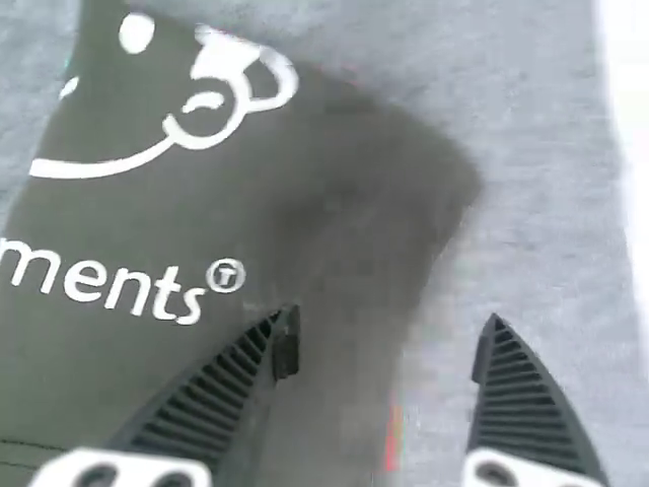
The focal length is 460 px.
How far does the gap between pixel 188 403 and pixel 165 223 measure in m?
0.082

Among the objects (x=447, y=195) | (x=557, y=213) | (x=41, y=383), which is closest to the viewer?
(x=41, y=383)

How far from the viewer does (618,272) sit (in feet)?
1.004

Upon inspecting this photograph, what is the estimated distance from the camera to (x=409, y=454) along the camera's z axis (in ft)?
0.823

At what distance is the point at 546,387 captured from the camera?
9.6cm

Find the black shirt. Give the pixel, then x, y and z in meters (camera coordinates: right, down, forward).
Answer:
(204, 203), at (-0.045, -0.014, 0.159)

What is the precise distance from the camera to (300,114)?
0.536 ft

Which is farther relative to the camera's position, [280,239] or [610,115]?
[610,115]

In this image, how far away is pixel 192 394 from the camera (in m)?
0.094

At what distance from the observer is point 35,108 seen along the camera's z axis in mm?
189

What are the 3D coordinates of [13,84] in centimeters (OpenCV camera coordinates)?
(-13.1, -6.5, 18.6)

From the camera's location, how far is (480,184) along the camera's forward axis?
268mm

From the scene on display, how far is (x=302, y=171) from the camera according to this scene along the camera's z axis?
0.541 ft

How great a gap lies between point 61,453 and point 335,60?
204mm

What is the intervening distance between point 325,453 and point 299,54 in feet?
0.597

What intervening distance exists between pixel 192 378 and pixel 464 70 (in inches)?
9.30

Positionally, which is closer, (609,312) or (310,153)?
(310,153)

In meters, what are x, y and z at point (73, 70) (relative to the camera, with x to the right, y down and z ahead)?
(-0.084, -0.056, 0.147)
